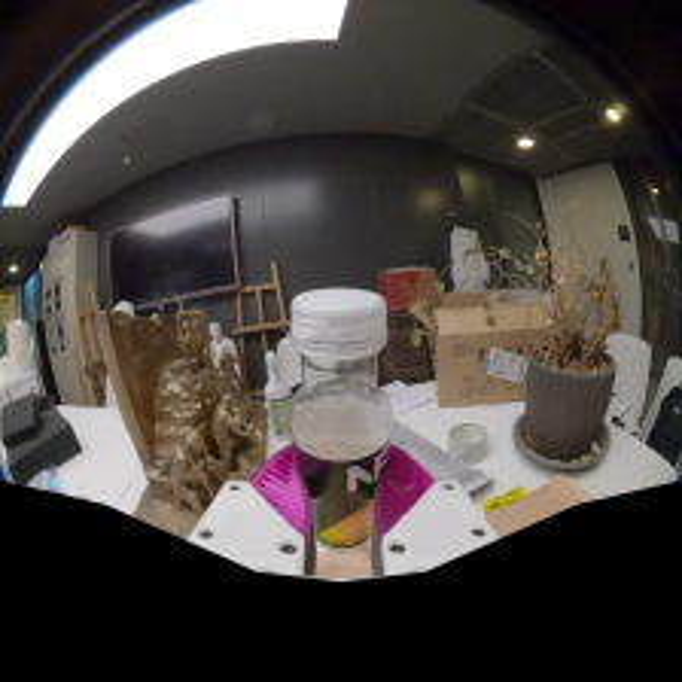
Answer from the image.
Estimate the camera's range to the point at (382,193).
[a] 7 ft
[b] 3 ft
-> a
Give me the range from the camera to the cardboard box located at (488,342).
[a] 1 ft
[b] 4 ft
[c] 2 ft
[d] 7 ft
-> c
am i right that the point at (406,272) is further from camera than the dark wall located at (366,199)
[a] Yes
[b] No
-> b
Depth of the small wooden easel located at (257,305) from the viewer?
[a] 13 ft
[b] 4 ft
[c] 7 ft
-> c
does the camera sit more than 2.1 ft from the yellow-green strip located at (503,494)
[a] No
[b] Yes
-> a
